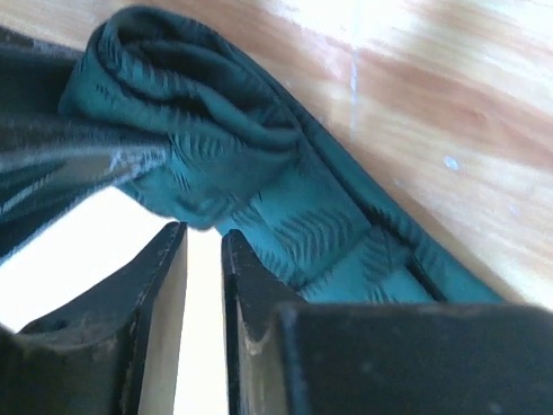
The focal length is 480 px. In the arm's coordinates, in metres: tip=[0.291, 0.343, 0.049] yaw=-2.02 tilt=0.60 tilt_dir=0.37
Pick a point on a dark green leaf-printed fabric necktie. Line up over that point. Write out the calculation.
Dark green leaf-printed fabric necktie: at (260, 177)
Going straight down, the gripper lands at: (220, 214)
Error right in the picture ≈ 0.012 m
Error up in the picture ≈ 0.014 m
Picture right, in the arm's axes = (cos(yaw), sin(yaw)) = (cos(-2.02), sin(-2.02)) = (-0.434, -0.901)
Picture up, in the arm's axes = (-sin(yaw), cos(yaw)) = (0.901, -0.434)
Move = error right × picture right + error up × picture up = 0.012 × (-0.434, -0.901) + 0.014 × (0.901, -0.434) = (0.007, -0.017) m
Target = tip + move = (0.291, 0.343) + (0.007, -0.017) = (0.298, 0.326) m
Distance to move = √(0.007² + (-0.017)²) = 0.018 m
Lined up already (within 0.02 m)? 0.018 < 0.02, so yes
